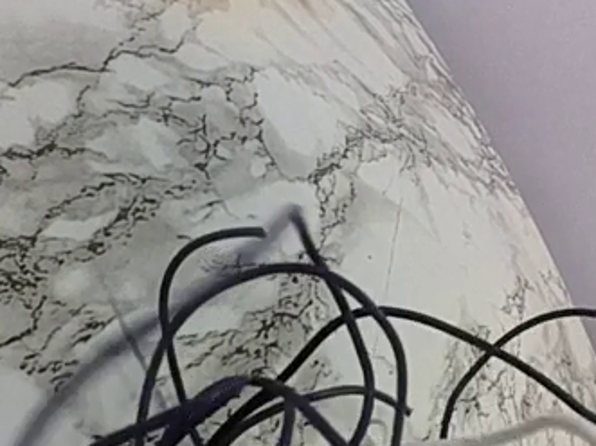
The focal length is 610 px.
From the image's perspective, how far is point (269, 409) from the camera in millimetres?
143

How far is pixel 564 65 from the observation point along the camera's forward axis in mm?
591

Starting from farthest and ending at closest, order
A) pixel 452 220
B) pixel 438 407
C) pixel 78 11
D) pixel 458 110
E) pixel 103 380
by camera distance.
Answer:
pixel 458 110
pixel 452 220
pixel 438 407
pixel 78 11
pixel 103 380

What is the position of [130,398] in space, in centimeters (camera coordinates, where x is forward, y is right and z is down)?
(11.8, -3.5, 3.6)

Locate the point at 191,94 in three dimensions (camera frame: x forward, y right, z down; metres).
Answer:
(0.194, -0.034, -0.042)

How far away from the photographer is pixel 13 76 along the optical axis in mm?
136

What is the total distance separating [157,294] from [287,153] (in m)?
0.100

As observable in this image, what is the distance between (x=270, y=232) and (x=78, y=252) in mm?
75

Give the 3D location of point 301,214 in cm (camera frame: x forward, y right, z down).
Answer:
(21.1, 0.1, -0.3)

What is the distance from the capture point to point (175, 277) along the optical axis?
0.147 metres

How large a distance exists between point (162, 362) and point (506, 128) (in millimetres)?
574

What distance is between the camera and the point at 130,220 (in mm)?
144

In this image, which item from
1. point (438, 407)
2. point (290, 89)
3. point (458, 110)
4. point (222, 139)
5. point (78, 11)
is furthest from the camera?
point (458, 110)

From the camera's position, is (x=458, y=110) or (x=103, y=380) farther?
(x=458, y=110)

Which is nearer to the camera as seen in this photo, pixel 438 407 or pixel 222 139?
pixel 222 139

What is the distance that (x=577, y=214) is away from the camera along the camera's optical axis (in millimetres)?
600

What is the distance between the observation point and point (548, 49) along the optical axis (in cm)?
59.6

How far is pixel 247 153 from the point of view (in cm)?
20.2

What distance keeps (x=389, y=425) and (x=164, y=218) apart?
0.100 meters

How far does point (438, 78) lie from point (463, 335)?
1.045 feet

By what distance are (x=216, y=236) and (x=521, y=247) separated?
0.364 m

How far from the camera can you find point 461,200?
0.386 m

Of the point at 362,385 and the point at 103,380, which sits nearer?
the point at 103,380
